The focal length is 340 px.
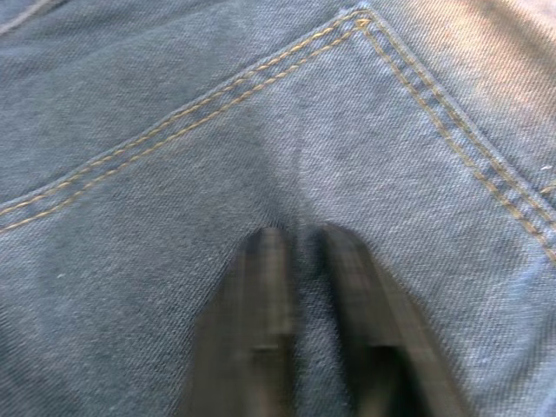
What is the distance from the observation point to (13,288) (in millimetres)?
98

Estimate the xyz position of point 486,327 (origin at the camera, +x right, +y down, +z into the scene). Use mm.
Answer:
(53, 31, 86)

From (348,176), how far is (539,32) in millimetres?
80

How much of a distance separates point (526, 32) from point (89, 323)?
163 mm

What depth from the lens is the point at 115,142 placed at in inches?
4.43

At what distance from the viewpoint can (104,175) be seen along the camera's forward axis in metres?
0.11

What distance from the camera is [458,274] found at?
9.2 cm

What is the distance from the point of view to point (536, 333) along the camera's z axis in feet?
0.27

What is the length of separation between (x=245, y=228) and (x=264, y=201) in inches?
0.41

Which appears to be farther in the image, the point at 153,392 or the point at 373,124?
the point at 373,124

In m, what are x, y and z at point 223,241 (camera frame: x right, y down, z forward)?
(-0.016, 0.010, 0.100)

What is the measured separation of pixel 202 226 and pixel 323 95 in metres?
0.06

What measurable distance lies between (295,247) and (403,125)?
5.2 centimetres

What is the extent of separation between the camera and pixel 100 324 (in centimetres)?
9.3

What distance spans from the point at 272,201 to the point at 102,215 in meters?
0.05

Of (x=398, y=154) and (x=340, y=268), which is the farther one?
(x=398, y=154)

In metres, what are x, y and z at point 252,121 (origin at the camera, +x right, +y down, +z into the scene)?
(-0.008, -0.028, 0.112)

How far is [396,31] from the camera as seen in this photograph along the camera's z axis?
11.8cm

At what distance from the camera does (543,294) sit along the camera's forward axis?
3.41 inches

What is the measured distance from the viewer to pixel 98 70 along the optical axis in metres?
0.12
